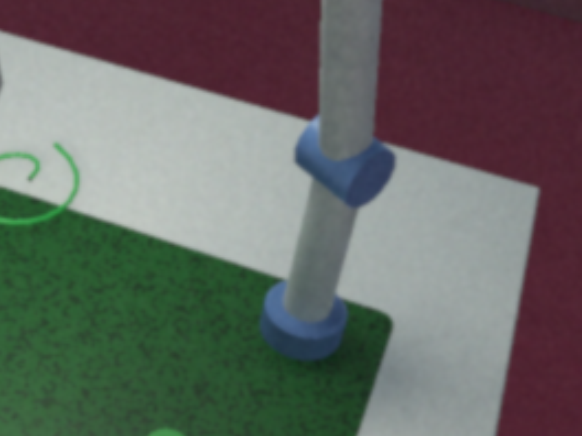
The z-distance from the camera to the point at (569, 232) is 272.1cm.
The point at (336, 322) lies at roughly 119.4cm from the camera.
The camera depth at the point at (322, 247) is 113.2cm.
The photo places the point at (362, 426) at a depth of 115.7cm.
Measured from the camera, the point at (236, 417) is 113.9cm away.
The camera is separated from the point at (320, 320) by 119.1cm.
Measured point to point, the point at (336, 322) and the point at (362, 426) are 9.4cm apart.
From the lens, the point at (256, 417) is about 114.3cm away.
